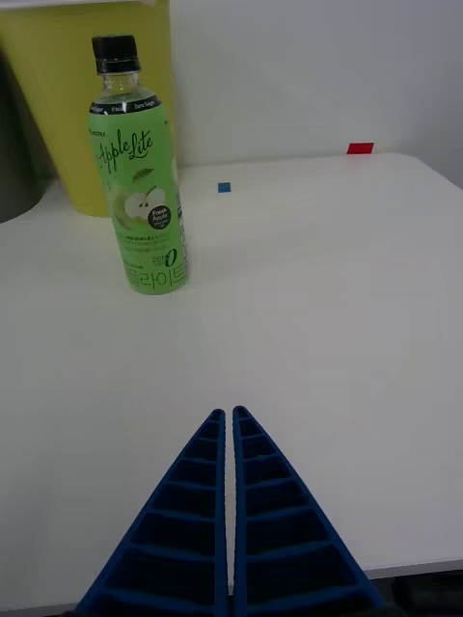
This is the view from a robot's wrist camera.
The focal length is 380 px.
Tell me the distance from the camera to point (71, 477). Give it in centimetres.
Depth: 22.6 cm.
Roughly how far is the PET bottle at (140, 183) from point (258, 376) in the actual scene, in centimetres?
Estimated: 17.4 cm.
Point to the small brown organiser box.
I can't spot any small brown organiser box.
Is point (352, 430) nearer the camera than point (434, 86), or is it the reverse?
Point (352, 430), it seems.
